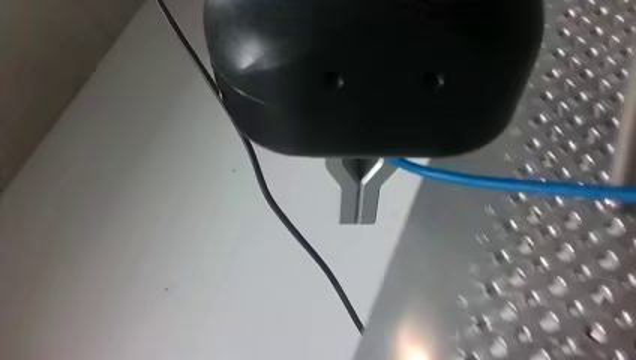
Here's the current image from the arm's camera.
Is the spot at pixel (599, 291) or is the spot at pixel (575, 56) the farther one from the camera?
Answer: The spot at pixel (575, 56)
Is the spot at pixel (564, 291) or is the spot at pixel (585, 122) the farther one from the camera?
Answer: The spot at pixel (585, 122)
how about the spot at pixel (444, 318), is it farther than 0.6 m from the camera
Yes or no?
Answer: No
How far is the spot at pixel (585, 210) from me, looking through this camera? Roughly is fine.
Answer: 0.25 m
Tell me the distance from the viewpoint to the spot at pixel (584, 177). Roughly is fine.
Answer: 0.26 m
Roughly how far is the spot at pixel (564, 291) from the spot at pixel (584, 177) in the actual scene? Roughly is fine.
Answer: 0.07 m
Straight-line distance, the spot at pixel (585, 122) to the spot at pixel (444, 318)? Roughly is fine.
Answer: 0.15 m
